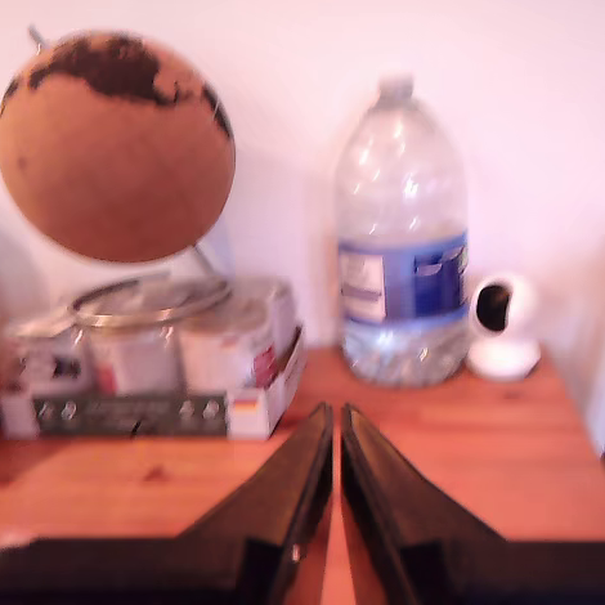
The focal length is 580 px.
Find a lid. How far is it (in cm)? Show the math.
Position in the image: (130, 303)
Endpoints: (73, 311), (230, 290)
Apparent size = √((230 - 73)² + (311 - 290)²) = 158 px
Physical size ≈ 17.9 cm
Distance = focal length · physical size / apparent size = 580 · 17.9 / 158 = 65.7 cm
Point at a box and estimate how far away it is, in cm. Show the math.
Position in the image: (242, 412)
Endpoints: (24, 438), (299, 379)
Apparent size = √((299 - 24)² + (438 - 379)²) = 281 px
Physical size ≈ 31.0 cm
Distance = focal length · physical size / apparent size = 580 · 31.0 / 281 = 64.0 cm
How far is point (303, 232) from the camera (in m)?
0.751
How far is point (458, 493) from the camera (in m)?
0.494
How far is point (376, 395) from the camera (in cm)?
67.5
